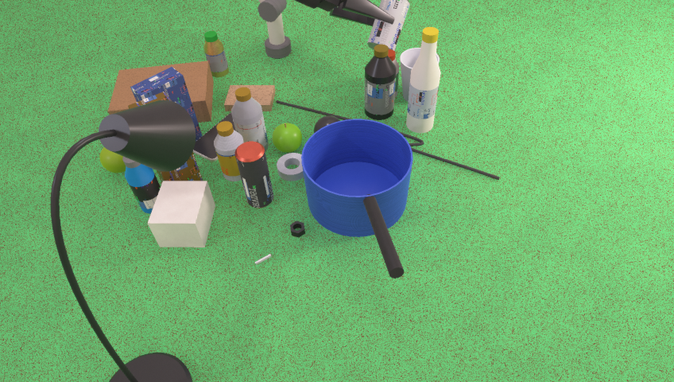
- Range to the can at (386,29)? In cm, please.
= 111.9
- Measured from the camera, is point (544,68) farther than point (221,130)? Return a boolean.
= true
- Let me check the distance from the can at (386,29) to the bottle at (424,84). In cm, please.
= 20.6
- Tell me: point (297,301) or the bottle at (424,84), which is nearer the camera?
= point (297,301)
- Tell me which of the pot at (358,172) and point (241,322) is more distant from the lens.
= pot at (358,172)
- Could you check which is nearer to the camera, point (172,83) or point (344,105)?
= point (172,83)
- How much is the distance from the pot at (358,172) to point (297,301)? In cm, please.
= 31.1
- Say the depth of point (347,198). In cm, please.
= 82.7
